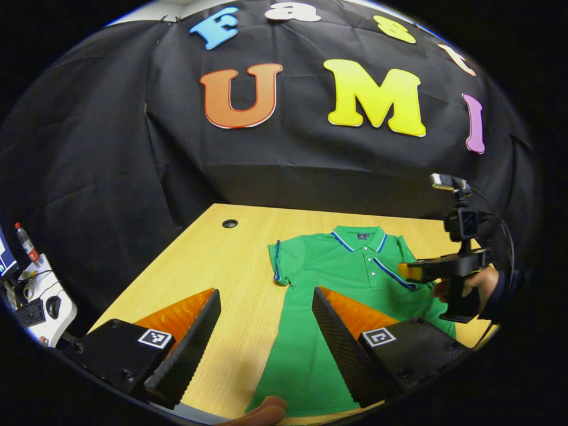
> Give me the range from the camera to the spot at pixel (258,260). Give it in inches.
about 17.4 in
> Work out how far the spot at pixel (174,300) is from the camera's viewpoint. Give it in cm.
about 30.4 cm
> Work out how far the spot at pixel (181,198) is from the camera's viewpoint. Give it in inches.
about 27.8 in
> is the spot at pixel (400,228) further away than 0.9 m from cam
no
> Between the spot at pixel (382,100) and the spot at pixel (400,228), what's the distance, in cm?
about 47.5 cm
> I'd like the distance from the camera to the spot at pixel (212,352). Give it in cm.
about 21.1 cm
